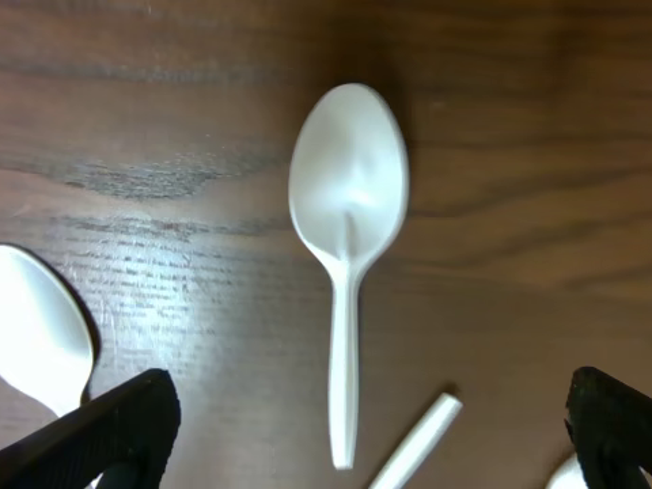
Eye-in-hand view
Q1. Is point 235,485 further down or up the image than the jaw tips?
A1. Down.

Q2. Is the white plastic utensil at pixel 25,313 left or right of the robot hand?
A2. Left.

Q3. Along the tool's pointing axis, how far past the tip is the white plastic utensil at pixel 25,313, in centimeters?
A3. Approx. 5.9 centimeters.

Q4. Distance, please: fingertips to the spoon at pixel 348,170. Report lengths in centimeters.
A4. Approx. 7.4 centimeters.

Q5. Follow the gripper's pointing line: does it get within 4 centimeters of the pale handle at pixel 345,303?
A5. Yes.

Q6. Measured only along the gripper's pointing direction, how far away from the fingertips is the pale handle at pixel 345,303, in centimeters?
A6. Approx. 7.1 centimeters.

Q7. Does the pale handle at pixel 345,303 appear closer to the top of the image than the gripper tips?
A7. Yes.

